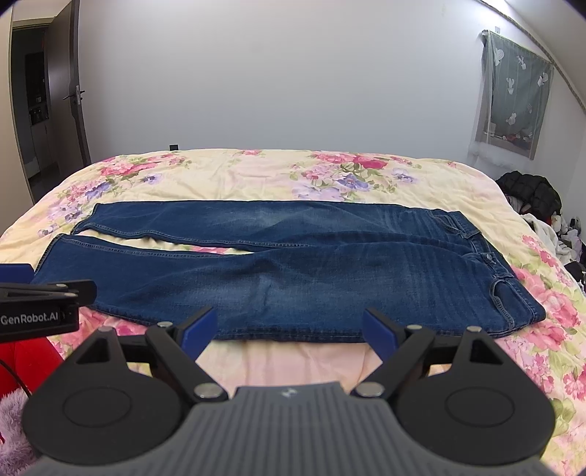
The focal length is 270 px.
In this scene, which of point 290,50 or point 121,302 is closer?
point 121,302

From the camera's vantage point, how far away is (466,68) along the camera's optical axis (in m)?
1.527

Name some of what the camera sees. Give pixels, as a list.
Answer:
- curtained window (512,95)

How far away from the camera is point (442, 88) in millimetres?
1673

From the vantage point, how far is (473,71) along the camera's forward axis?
5.012ft

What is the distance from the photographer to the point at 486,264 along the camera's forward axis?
18.63 inches

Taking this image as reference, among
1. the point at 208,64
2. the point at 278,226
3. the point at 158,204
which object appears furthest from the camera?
the point at 208,64

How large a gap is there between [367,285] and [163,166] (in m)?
0.838

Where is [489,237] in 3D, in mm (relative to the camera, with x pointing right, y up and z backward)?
(516, 21, -575)

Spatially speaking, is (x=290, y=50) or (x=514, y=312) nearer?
(x=514, y=312)

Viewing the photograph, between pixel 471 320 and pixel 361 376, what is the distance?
0.657 ft

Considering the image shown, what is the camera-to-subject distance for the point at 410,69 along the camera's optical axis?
64.32 inches

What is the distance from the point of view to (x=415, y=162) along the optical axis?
3.135 ft

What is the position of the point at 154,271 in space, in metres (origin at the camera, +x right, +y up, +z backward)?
(-0.252, -0.048, -0.465)

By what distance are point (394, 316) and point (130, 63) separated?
2.713 meters

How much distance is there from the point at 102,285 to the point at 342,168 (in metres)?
0.779

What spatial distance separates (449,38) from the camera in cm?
141.4

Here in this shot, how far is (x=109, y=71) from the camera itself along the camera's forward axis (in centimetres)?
176.5
